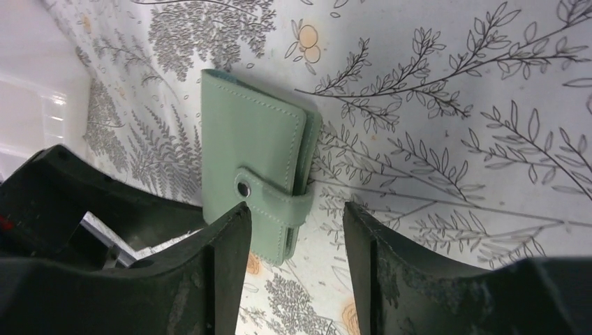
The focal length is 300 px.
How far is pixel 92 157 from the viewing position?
1.279ft

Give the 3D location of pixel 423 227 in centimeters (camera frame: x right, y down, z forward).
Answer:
(5.5, 2.5, 13.2)

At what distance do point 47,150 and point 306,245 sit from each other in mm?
190

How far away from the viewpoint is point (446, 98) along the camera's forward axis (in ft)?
0.35

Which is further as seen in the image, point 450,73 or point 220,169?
point 220,169

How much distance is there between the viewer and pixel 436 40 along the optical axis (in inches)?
4.06

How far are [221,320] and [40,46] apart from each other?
32.9 centimetres

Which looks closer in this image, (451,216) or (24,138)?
(451,216)

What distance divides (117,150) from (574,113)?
36.5cm

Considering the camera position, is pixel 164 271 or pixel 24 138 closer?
pixel 164 271

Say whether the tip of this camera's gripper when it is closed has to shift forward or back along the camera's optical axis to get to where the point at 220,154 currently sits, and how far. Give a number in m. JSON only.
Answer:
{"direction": "forward", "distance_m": 0.030}

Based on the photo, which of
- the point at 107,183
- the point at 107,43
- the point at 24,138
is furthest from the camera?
the point at 24,138

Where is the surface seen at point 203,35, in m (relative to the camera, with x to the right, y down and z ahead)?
(-0.056, -0.079, 0.175)

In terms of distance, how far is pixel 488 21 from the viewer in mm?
93

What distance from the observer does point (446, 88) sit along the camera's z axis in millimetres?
107

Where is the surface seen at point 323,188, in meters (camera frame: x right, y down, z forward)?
(0.013, 0.009, 0.160)

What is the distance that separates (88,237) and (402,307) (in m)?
0.25

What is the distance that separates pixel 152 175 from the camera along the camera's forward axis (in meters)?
0.29

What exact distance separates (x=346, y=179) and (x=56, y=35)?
0.33 metres

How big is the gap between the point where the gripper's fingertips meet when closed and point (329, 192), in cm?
2.0

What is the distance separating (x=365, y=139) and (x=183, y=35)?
13.5cm

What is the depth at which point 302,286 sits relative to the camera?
20.3cm

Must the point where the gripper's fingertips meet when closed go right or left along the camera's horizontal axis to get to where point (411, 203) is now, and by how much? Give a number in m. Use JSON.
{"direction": "right", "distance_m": 0.050}

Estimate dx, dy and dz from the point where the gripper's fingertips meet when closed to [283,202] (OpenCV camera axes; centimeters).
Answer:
(-0.7, -0.2, 0.7)

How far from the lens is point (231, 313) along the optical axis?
0.11 m

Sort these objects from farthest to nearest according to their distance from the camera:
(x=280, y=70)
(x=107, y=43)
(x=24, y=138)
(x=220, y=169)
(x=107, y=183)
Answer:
(x=24, y=138)
(x=107, y=43)
(x=107, y=183)
(x=220, y=169)
(x=280, y=70)

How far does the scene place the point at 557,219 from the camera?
0.10m
